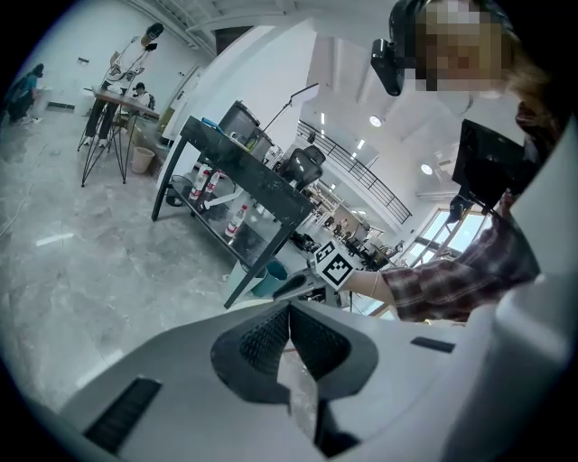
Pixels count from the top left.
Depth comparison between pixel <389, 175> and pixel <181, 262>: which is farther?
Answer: pixel <389, 175>
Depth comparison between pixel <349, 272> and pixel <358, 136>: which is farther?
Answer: pixel <358, 136>
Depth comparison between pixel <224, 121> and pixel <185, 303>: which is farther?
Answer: pixel <224, 121>
